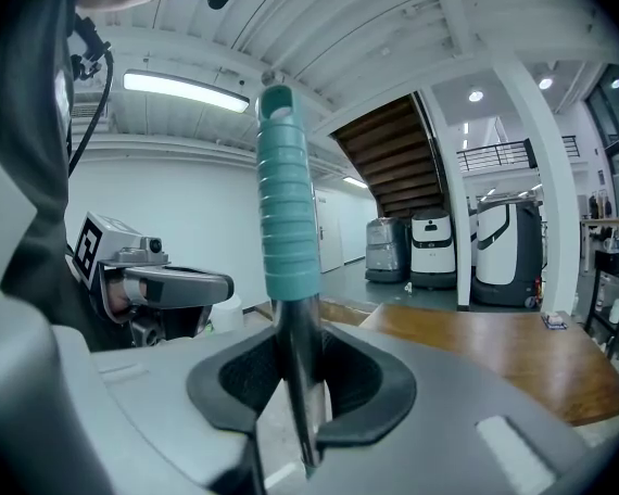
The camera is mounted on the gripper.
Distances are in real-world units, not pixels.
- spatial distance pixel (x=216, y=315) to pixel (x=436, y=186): 385 centimetres
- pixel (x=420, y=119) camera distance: 149 centimetres
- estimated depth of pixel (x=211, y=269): 217 centimetres
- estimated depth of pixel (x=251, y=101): 143 centimetres
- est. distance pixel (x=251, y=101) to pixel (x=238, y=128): 58 centimetres
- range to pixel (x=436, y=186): 235 centimetres
